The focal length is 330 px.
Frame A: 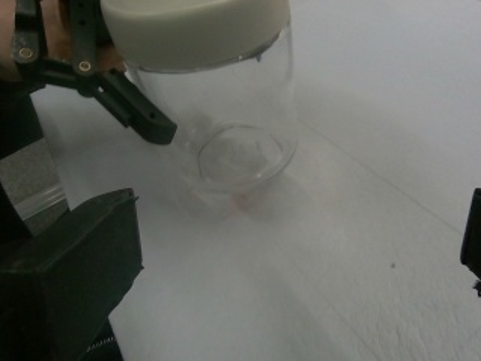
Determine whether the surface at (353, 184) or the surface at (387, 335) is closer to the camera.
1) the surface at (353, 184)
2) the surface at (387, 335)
2
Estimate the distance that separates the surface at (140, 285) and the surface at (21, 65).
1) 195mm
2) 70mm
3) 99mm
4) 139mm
4
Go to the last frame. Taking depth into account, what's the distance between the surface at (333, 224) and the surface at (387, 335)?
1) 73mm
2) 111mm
1
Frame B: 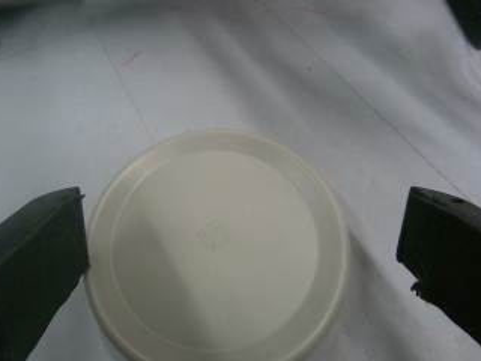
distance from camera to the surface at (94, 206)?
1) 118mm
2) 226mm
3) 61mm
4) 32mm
1
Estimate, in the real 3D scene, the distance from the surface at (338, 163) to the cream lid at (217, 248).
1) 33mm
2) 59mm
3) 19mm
2
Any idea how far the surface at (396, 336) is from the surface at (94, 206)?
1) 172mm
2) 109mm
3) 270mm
2
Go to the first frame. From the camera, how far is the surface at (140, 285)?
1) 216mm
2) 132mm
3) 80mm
1
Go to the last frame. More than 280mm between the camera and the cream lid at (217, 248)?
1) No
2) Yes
1
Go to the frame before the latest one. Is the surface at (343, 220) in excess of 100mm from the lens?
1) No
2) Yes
2
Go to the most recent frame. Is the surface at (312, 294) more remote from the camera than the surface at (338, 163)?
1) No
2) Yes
1
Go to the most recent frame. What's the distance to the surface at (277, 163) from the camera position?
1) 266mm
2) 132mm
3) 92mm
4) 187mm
2
